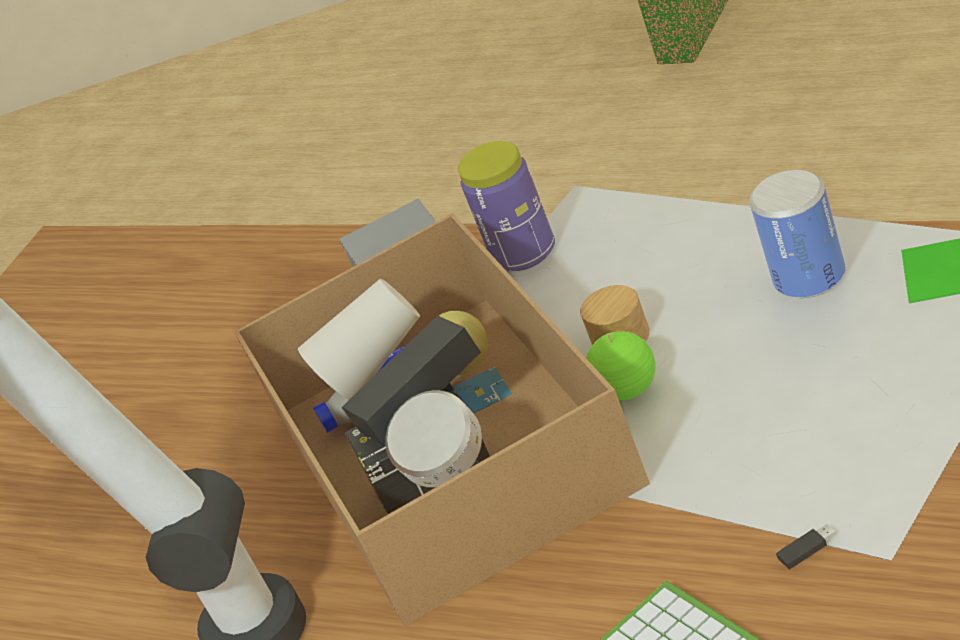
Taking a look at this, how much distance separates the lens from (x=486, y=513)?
5.262 feet

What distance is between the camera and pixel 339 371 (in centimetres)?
177.6

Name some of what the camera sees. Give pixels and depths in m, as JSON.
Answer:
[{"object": "can", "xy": [433, 438], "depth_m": 1.641}, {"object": "block", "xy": [411, 375], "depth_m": 1.692}]

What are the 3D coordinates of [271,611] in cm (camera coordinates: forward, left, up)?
(164.9, 19.0, -26.6)

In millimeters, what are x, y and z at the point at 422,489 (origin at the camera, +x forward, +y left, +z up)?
(1722, 55, -161)

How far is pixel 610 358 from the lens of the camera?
5.674 feet

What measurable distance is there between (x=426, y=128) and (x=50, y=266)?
1472 mm

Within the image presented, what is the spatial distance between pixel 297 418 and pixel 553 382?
285 millimetres

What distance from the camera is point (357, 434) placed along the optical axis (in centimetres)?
172.9

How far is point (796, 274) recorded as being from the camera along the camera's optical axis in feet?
5.822

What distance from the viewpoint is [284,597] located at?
65.27 inches

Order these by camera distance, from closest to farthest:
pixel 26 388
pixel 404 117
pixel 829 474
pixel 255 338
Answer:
pixel 26 388, pixel 829 474, pixel 255 338, pixel 404 117

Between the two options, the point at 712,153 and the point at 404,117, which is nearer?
the point at 712,153

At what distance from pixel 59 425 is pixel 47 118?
2968mm

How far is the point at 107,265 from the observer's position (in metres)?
2.293

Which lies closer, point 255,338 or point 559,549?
point 559,549

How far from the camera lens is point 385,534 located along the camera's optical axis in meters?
1.570

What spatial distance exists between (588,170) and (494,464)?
1863 millimetres
